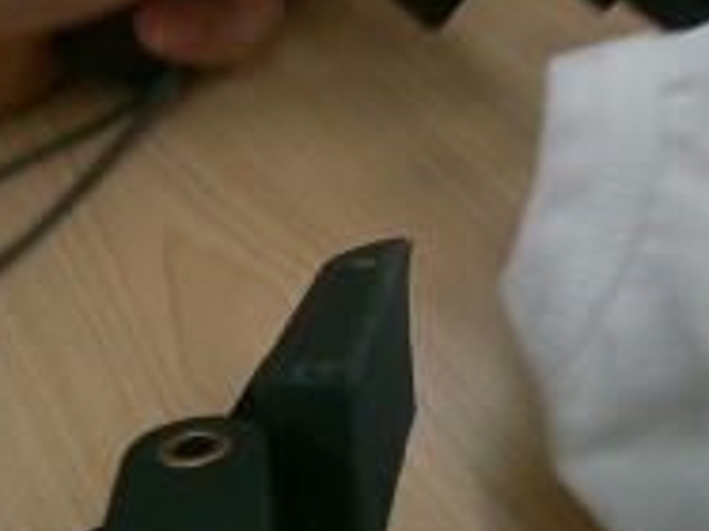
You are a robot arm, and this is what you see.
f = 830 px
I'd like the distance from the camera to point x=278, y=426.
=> 2.9 inches.
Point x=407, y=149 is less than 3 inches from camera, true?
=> Nope.
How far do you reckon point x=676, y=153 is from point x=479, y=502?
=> 3.1 inches.
